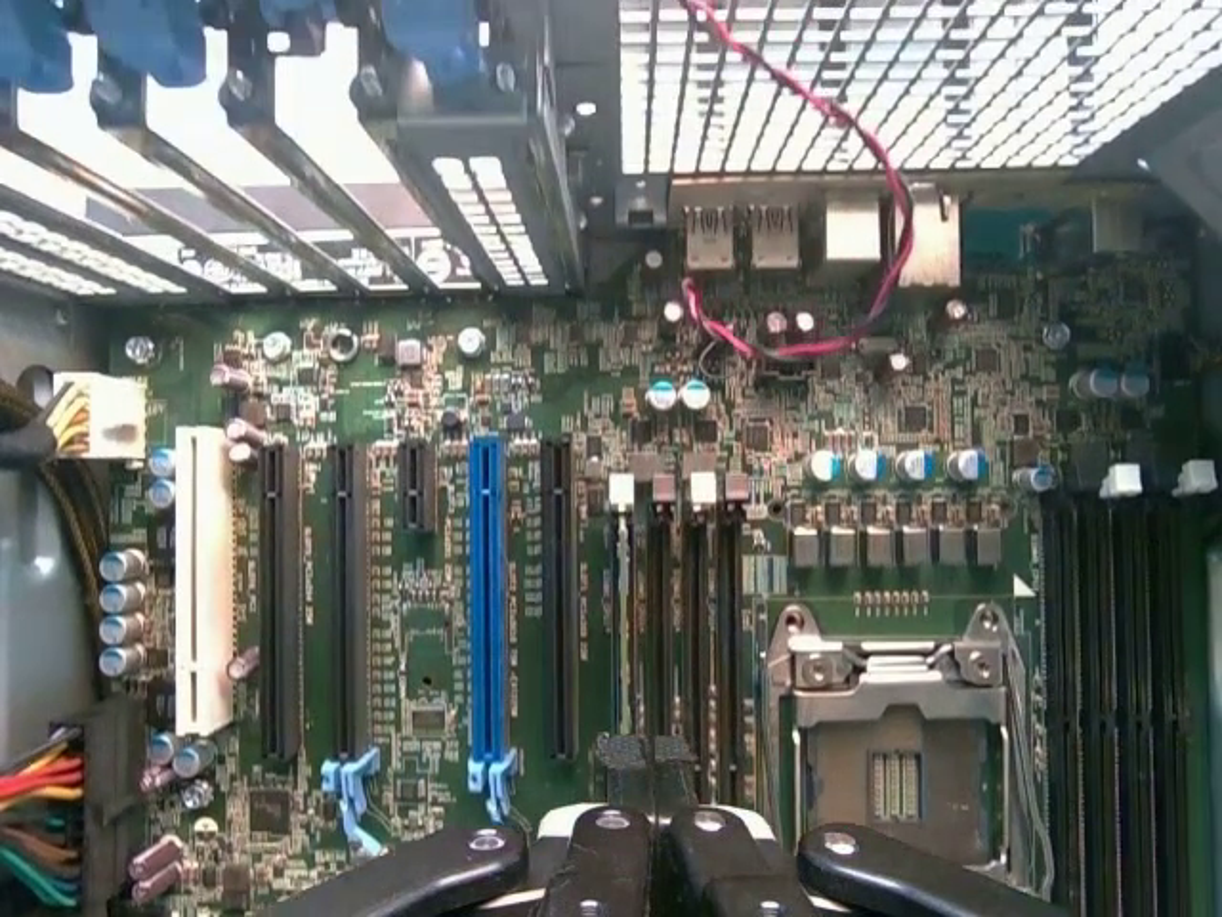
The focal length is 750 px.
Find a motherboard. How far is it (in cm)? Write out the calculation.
Position in the image: (472, 543)
Opposite edges: (149, 572), (1040, 552)
Span in the image = √((1040 − 149)² + (572 − 552)²) = 891 px
Real span ≈ 26.6 cm
Depth = focal length × real span ÷ span in the image = 750 × 26.6 ÷ 891 = 22.4 cm
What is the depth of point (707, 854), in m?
0.089
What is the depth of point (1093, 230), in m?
0.197
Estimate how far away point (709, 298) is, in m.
0.222
